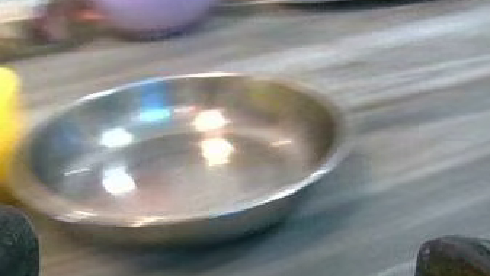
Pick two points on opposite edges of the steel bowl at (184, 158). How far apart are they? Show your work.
Actual size ~ 14.9 cm
Opposite edges: (13, 163), (341, 155)
Size in the image = sqrt((341 - 13)**2 + (163 - 155)**2) = 328 px
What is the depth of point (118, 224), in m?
0.233
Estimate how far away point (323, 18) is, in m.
0.530
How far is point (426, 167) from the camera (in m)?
0.291
